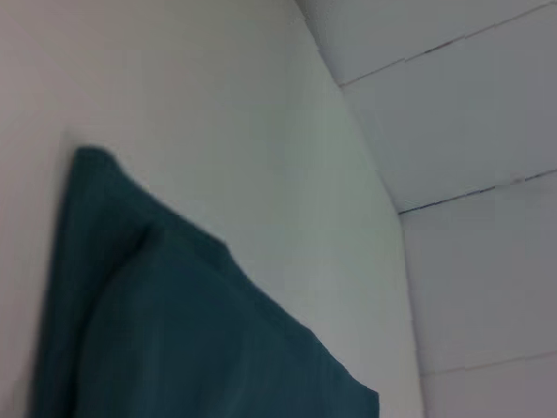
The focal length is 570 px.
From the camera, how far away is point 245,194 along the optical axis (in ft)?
1.662

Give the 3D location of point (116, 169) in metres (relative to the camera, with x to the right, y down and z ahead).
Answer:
(-0.092, -0.022, 0.325)

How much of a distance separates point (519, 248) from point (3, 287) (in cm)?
99.4

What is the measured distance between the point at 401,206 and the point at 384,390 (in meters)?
0.547

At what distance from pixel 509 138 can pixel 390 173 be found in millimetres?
230

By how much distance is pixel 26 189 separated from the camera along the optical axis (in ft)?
0.886

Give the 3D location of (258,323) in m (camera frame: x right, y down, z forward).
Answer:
(-0.015, 0.085, 0.420)

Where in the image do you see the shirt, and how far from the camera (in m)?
[172, 319], 0.315 m

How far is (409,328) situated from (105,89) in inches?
32.42

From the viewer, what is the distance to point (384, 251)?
1020 mm

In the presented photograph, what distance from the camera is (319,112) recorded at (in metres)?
0.853

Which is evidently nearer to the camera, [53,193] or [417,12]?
[53,193]

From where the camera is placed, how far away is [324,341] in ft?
1.950

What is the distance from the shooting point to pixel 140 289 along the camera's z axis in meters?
0.294

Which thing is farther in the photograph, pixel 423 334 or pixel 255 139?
pixel 423 334

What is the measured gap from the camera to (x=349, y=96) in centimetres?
103.7

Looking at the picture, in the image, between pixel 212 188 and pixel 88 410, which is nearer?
pixel 88 410

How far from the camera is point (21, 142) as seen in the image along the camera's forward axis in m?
0.276
